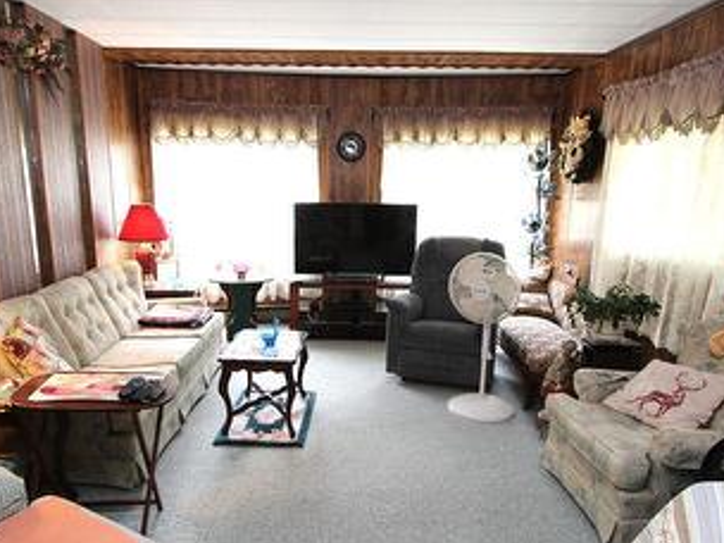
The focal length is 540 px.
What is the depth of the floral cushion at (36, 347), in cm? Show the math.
Endpoints: (15, 319), (54, 372)
Real span ≈ 30.9 cm
Apparent span = √((54 − 15)² + (372 − 319)²) = 66 px
Distance = focal length × real span ÷ apparent span = 540 × 30.9 ÷ 66 = 252.8 cm
